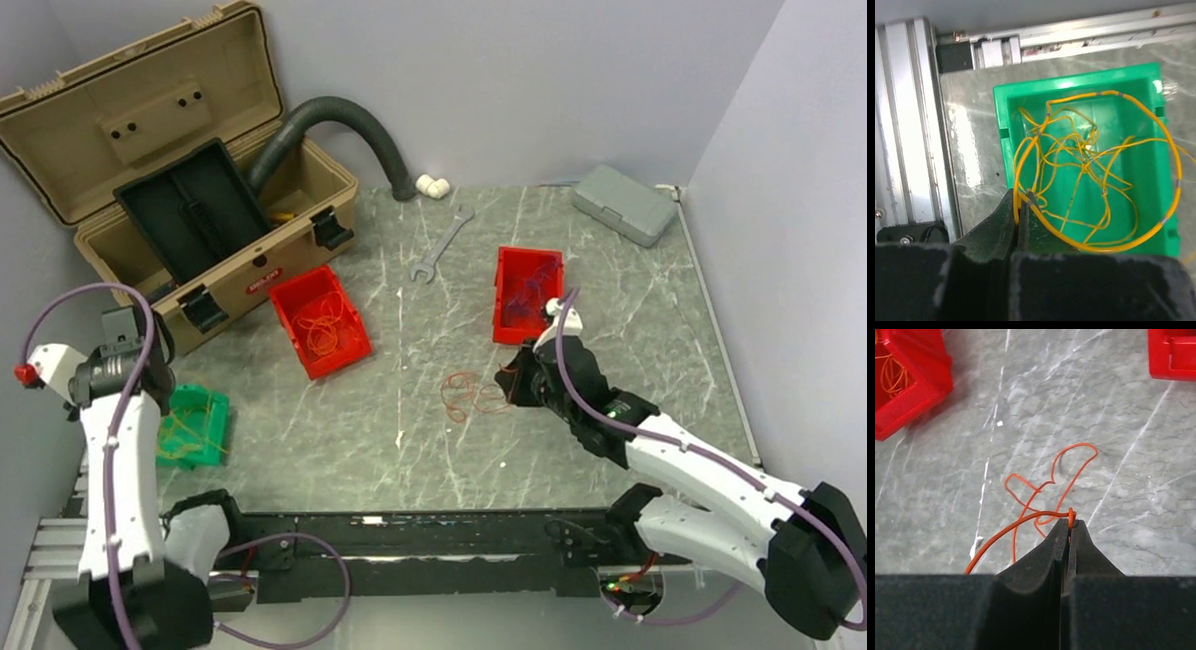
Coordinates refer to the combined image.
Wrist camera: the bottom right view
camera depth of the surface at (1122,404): 9 in
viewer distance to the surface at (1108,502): 9 in
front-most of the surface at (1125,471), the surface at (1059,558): The surface at (1059,558)
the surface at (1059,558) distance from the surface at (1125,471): 6 in
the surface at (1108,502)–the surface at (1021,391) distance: 6 in
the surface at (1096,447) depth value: 10 in
